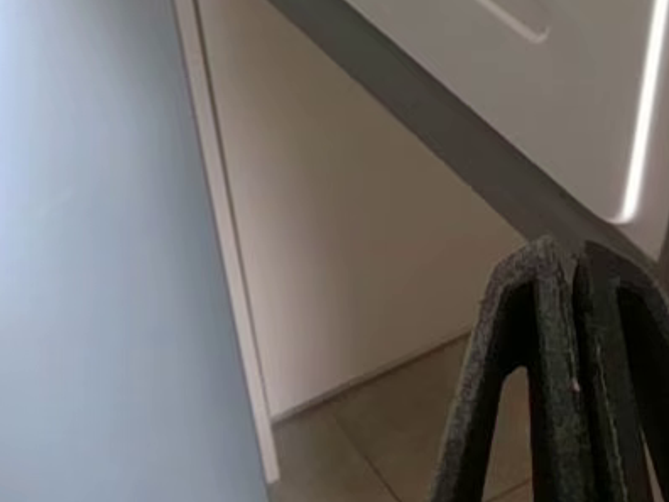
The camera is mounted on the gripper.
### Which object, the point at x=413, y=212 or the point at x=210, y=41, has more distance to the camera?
The point at x=413, y=212.

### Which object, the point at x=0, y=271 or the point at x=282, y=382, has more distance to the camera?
The point at x=282, y=382.

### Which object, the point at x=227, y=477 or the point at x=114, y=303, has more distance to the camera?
The point at x=227, y=477.

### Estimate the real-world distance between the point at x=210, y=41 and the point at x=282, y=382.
15.9 inches.

